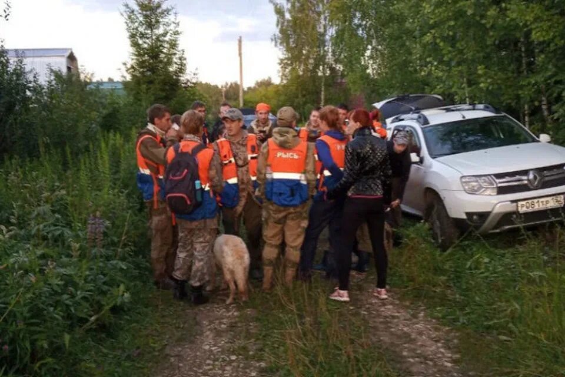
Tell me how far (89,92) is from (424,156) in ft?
23.6

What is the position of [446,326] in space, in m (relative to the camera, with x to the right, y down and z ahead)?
(1.46, 1.23, 5.48)

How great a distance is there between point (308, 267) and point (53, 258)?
2.76 meters

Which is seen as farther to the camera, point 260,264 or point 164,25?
point 164,25

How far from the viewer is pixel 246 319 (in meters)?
5.82

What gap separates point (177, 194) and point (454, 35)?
8.57 m

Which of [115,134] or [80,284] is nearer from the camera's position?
[80,284]

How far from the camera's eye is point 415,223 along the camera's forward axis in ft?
31.4

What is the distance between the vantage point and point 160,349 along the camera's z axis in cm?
516

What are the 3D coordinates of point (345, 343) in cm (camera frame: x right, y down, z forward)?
(50, 123, 488)

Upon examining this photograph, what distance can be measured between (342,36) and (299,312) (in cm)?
2806

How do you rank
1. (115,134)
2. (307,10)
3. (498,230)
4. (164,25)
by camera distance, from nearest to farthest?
(498,230)
(115,134)
(164,25)
(307,10)

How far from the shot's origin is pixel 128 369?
183 inches

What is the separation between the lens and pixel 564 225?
752cm

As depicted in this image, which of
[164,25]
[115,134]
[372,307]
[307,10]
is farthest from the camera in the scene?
[307,10]

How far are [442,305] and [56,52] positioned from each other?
37.2m

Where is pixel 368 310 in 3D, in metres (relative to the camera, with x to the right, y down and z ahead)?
(0.83, 1.19, 6.00)

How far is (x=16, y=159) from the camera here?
876 cm

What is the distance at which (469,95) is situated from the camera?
11578mm

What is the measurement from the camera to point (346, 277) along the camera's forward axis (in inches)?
244

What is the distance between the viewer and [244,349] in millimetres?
5102

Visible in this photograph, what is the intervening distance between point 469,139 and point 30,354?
6.56m

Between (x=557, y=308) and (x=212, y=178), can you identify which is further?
(x=212, y=178)
